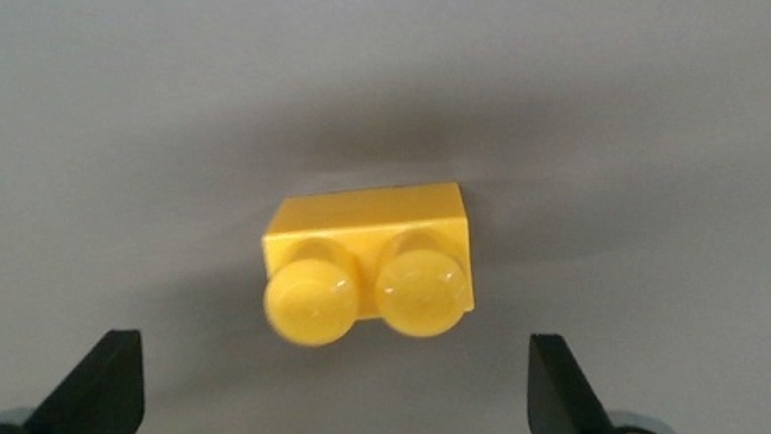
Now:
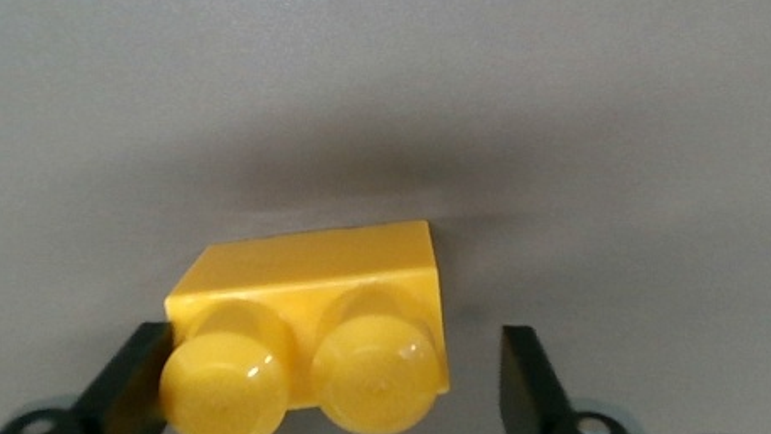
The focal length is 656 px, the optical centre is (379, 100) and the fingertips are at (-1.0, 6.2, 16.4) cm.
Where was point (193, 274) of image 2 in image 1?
[279, 219]
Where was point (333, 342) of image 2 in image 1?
[391, 269]
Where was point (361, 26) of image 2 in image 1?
[410, 28]
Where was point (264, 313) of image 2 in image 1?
[337, 247]
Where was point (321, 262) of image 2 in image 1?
[377, 212]
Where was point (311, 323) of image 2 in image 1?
[373, 255]
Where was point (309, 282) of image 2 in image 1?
[370, 226]
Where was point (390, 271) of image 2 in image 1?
[430, 219]
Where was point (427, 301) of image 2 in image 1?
[459, 241]
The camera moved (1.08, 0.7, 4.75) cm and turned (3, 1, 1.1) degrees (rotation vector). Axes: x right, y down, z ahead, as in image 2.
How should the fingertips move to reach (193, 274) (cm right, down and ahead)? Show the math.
In image 1: (279, 219)
Lens distortion: small
Without the rotation = (279, 219) rotated by (-3, -1, -1.1) degrees = (269, 257)
Disparity in x = 269 - 193 = 76 px
Pixels from centre = 269 - 379 = -110 px
Depth = (focal length · move right - pixels from centre · move ahead) / disparity = (656 · 1.08 - (-110) · 4.75) / 76 = (708.48 - (-522.5)) / 76 = 1230.98 / 76 = 16.2 cm
Right of the camera = (x - centre x) · depth / focal length = (193 - 379) · 16.2 / 656 = -4.6 cm
Down from the camera = (y - centre y) · depth / focal length = (274 - 100) · 16.2 / 656 = 4.3 cm
From the fingertips = (right, down, depth) - fingertips = (-4.6, 4.3, 16.2) - (-1.0, 6.2, 16.4) = (-3.6, -1.9, -0.2) cm
Between the fingers? no
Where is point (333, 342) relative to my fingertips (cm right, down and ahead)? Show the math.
In image 1: (391, 269)
Lens distortion: small
Without the rotation = (391, 269) rotated by (-3, -1, -1.1) degrees = (383, 306)
Disparity in x = 383 - 333 = 50 px
Pixels from centre = 383 - 379 = 4 px
Depth = (focal length · move right - pixels from centre · move ahead) / disparity = (656 · 1.08 - 4 · 4.75) / 50 = (708.48 - 19) / 50 = 689.48 / 50 = 13.8 cm
Right of the camera = (x - centre x) · depth / focal length = (333 - 379) · 13.8 / 656 = -1.0 cm
Down from the camera = (y - centre y) · depth / focal length = (342 - 100) · 13.8 / 656 = 5.1 cm
From the fingertips = (right, down, depth) - fingertips = (-1.0, 5.1, 13.8) - (-1.0, 6.2, 16.4) = (0.0, -1.1, -2.6) cm
Between the fingers? maybe
